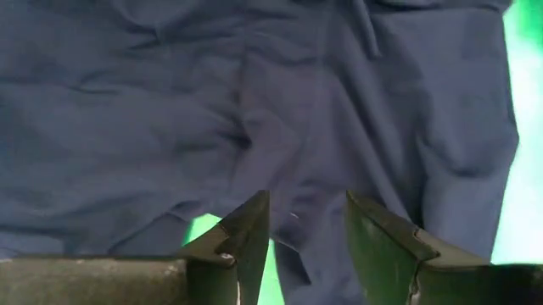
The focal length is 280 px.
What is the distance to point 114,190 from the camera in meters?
0.183

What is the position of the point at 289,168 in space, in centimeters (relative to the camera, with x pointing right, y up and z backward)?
(1.0, -0.8, -17.8)

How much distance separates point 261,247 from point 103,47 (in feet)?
0.590

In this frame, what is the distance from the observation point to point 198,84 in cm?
18.2

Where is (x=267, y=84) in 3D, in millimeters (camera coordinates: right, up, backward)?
(-4, 47, -180)

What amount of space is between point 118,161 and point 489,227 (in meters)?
0.248

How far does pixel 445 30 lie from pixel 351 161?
106mm

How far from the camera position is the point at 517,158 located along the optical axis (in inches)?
7.21

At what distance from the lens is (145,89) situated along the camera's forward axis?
18.2 cm

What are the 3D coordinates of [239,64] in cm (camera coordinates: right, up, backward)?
(-2.3, 6.0, -18.2)

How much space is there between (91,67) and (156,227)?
117mm

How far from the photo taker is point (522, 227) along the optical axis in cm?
18.4

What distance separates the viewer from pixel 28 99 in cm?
18.3

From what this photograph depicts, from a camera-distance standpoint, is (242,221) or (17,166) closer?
(242,221)

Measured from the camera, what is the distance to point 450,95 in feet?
0.585

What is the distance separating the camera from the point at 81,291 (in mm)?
37

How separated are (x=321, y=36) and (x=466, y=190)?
0.135 metres

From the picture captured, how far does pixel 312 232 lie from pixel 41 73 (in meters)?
0.210

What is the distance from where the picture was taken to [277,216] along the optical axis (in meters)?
0.176

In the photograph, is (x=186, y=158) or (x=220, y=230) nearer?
(x=220, y=230)

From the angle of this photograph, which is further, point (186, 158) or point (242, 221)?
point (186, 158)
